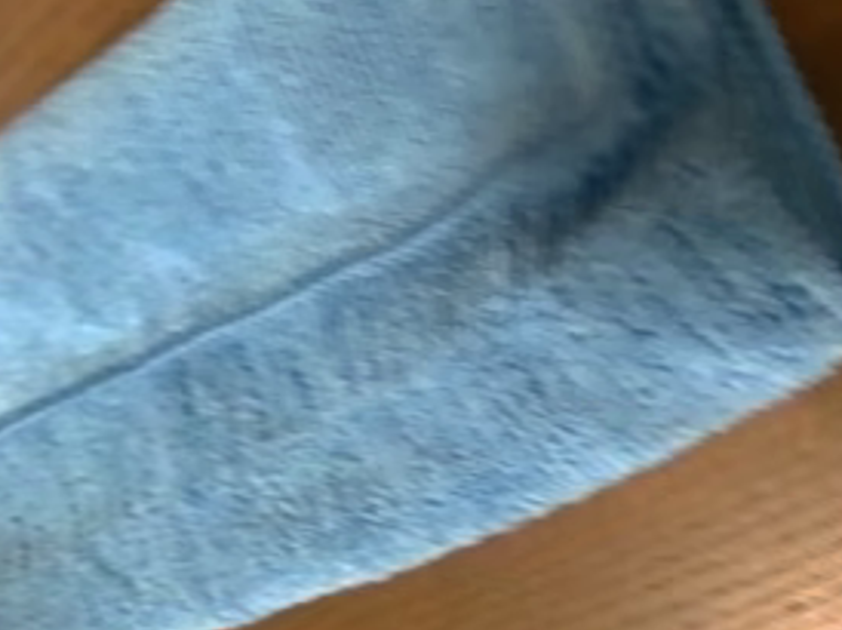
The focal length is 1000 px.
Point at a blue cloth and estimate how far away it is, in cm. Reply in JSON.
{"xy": [413, 241], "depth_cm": 16.4}
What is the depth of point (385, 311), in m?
0.169
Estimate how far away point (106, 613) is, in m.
0.215
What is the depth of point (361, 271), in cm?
17.1
